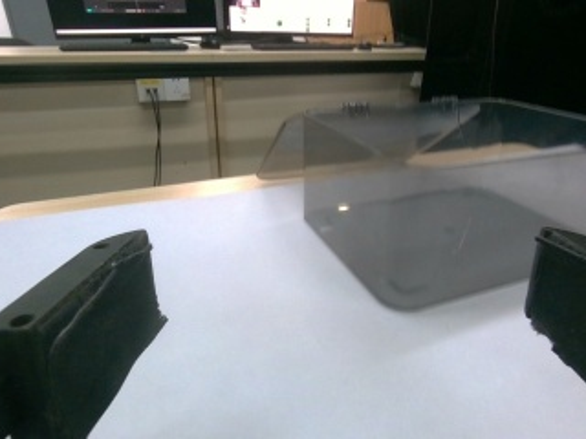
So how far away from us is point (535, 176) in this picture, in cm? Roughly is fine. 24 centimeters.
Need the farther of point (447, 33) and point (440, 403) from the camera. Point (447, 33).
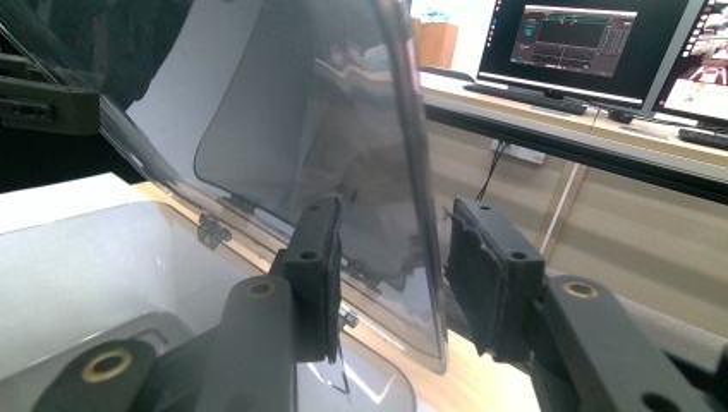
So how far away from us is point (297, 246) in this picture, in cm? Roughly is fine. 8 centimeters.
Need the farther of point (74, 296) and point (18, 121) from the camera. Point (74, 296).
